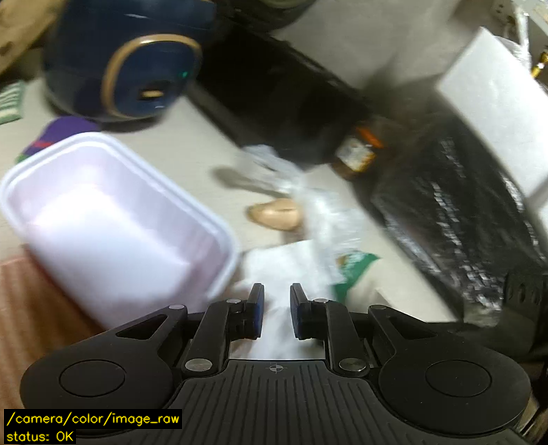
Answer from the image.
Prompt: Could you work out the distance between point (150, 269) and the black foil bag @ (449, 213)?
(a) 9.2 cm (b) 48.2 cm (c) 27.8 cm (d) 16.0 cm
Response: b

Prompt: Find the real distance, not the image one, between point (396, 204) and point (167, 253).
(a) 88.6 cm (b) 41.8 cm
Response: b

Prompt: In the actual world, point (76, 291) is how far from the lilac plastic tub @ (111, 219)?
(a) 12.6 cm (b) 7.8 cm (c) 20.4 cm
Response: b

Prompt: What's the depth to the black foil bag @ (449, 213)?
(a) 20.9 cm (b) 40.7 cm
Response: b

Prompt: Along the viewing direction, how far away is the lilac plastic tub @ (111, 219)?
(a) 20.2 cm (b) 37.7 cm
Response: a

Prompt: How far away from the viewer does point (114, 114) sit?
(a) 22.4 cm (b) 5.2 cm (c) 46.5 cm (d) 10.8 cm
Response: a

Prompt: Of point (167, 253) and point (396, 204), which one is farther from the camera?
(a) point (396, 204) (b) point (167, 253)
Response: a

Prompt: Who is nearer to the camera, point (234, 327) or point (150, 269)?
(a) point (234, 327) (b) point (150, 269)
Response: a

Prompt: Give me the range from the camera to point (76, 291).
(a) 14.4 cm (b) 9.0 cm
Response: a

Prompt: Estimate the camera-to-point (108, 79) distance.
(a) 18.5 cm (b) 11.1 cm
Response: a

